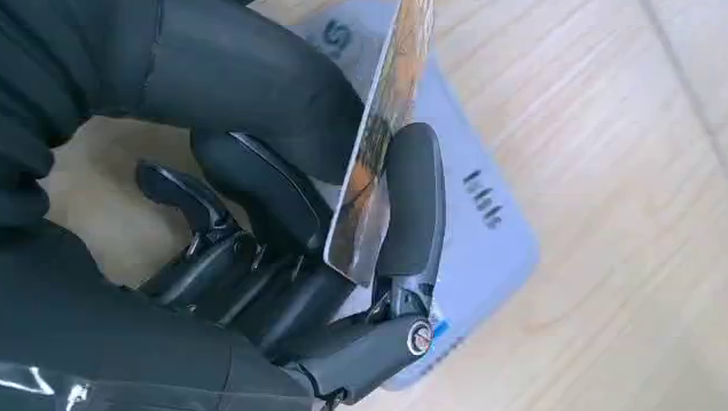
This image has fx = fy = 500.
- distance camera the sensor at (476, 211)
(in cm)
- About 20.0 centimetres
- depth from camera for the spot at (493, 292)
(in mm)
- About 204 millimetres
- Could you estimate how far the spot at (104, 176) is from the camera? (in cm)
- About 15.3 centimetres
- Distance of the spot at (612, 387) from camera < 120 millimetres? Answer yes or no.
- No
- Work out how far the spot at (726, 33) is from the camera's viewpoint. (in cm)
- About 28.2 centimetres
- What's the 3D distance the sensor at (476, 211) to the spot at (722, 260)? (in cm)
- About 19.1 centimetres
